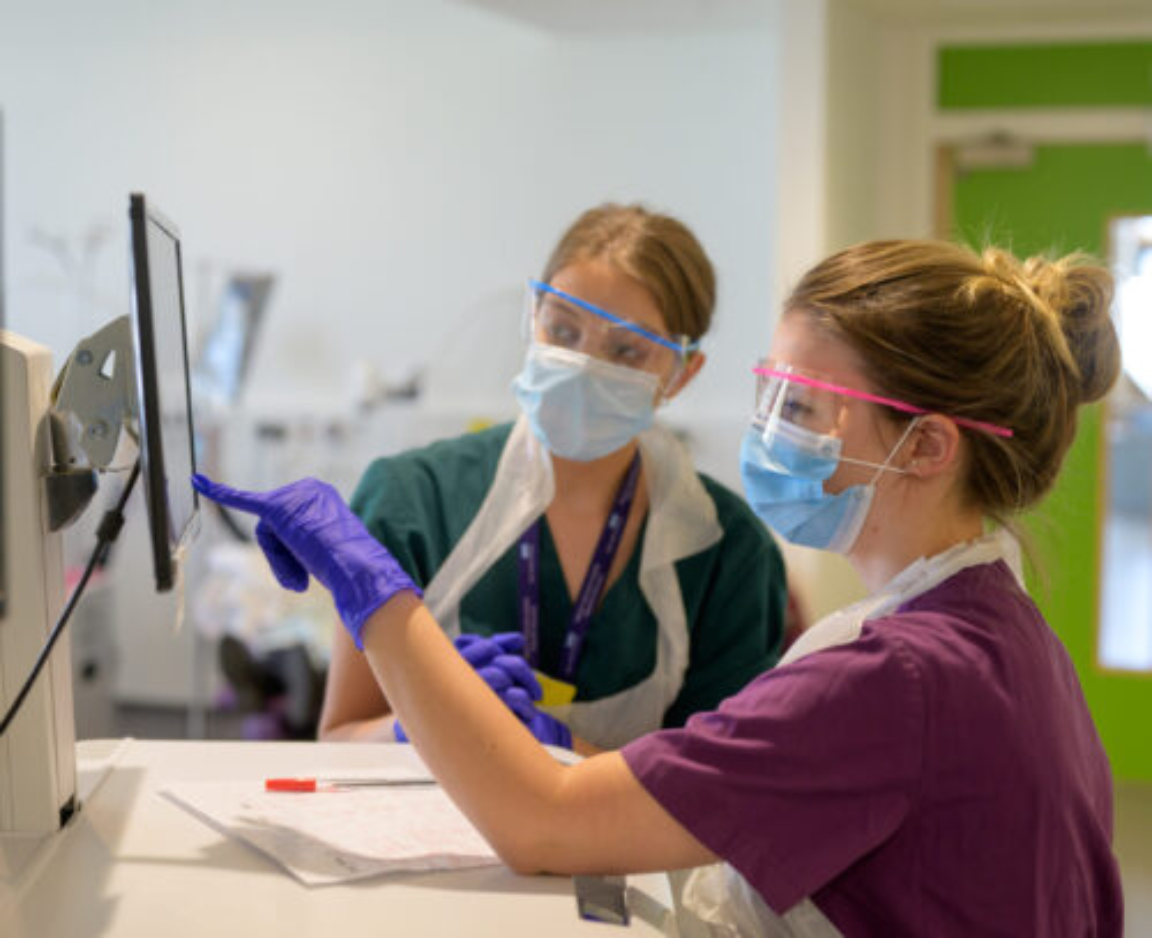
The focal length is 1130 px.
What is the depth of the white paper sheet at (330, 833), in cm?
102.2
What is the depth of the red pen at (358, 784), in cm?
113.4
